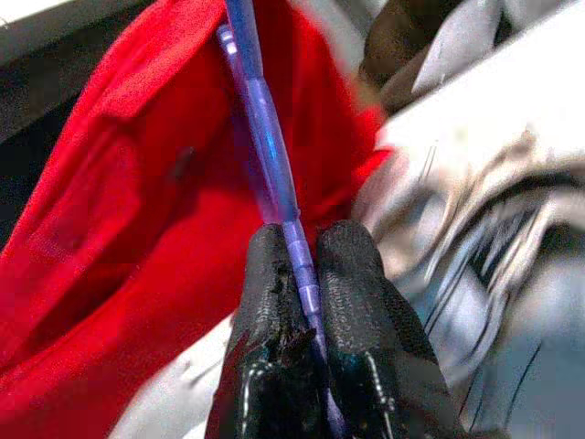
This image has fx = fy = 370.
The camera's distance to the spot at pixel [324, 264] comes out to 7.5 centimeters.
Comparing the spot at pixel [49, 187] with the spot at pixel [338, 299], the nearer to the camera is the spot at pixel [338, 299].
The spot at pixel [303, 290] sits 7.2 centimeters from the camera.
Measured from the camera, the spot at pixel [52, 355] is 17.5 centimeters away.
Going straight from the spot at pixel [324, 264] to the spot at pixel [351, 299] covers 1.1 centimeters.
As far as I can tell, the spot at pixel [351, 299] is 6.5 centimeters from the camera.
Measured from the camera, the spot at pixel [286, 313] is 6.6 centimeters away.
